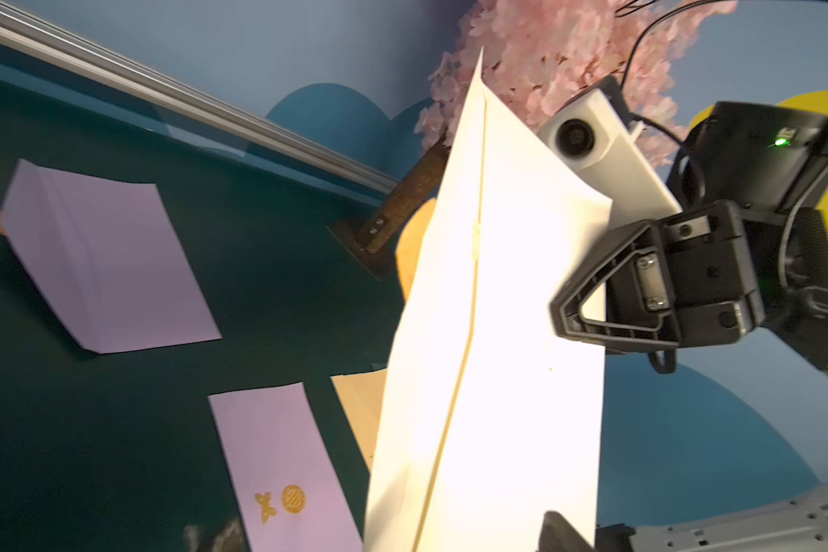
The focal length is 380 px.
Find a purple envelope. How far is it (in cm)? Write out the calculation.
Location: (292, 502)
Endpoints: (241, 516), (341, 488)
Apparent size = √((341 - 241)² + (516 - 488)²) = 104 px
Actual size ≈ 10.2 cm
Depth = focal length × actual size / apparent size = 380 × 10.2 / 104 = 37.3 cm
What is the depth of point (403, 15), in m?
0.602
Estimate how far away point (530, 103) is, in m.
0.475
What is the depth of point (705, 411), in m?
0.632
